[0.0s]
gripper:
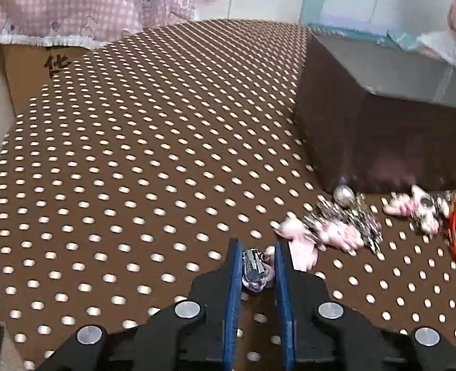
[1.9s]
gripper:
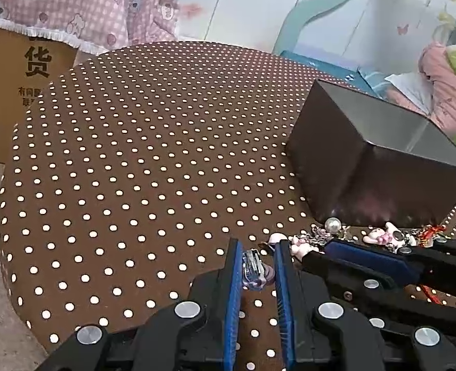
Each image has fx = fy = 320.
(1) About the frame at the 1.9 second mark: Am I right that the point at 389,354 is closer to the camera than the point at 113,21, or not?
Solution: Yes
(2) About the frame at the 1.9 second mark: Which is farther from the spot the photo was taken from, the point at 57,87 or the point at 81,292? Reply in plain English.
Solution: Between the point at 57,87 and the point at 81,292, the object deeper in the scene is the point at 57,87.
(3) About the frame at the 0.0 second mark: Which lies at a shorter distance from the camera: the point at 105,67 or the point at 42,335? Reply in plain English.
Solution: Depth-wise, of the point at 105,67 and the point at 42,335, the nearer is the point at 42,335.
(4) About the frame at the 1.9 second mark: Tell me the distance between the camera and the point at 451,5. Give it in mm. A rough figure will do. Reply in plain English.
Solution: The camera is separated from the point at 451,5 by 1419 mm.
